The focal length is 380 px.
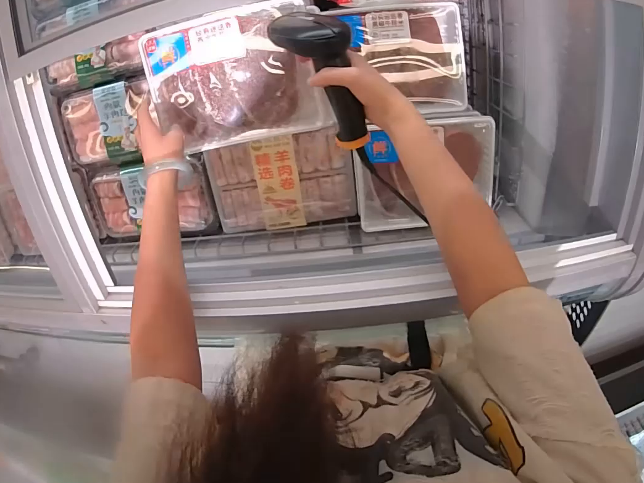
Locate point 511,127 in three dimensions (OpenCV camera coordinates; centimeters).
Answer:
(34.6, -19.7, 60.4)

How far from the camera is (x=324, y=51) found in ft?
1.152

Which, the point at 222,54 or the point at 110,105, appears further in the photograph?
the point at 110,105

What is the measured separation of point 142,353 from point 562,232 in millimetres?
594

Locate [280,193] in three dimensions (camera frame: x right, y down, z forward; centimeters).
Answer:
(-6.9, -7.9, 62.6)

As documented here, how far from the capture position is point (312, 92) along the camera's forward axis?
0.463 metres

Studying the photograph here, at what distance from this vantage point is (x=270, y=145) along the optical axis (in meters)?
0.586

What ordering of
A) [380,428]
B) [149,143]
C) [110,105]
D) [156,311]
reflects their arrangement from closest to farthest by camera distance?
[380,428] < [156,311] < [149,143] < [110,105]

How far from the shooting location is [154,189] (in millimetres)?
379

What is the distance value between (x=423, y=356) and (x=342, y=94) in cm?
30.5

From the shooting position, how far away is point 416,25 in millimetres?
498

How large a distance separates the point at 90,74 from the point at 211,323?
1.444ft

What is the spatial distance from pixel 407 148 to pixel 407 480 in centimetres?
28.7

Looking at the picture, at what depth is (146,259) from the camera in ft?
1.157

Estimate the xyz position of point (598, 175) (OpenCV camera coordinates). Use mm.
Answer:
(365, -74, 395)

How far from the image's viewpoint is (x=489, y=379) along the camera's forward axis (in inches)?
10.66

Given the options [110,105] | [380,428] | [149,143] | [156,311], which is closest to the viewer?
[380,428]

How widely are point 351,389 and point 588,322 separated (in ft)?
3.366

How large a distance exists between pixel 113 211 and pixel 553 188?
78.1 cm

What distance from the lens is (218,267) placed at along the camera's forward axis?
620mm

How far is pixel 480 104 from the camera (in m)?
0.682

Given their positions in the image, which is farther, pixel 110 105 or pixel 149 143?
pixel 110 105
